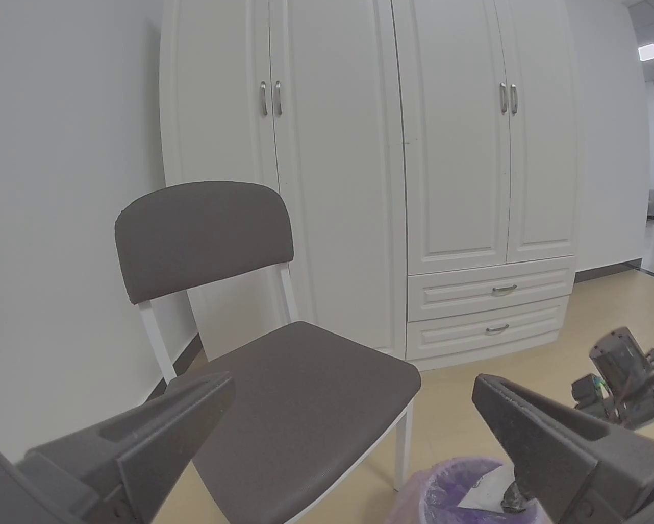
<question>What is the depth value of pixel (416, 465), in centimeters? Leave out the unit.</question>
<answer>63.8</answer>
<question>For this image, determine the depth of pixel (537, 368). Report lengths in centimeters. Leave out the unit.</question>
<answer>86.6</answer>
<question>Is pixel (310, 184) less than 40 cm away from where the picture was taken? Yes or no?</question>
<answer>No</answer>
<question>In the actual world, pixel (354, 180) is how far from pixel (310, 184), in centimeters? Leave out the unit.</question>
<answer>13.9</answer>
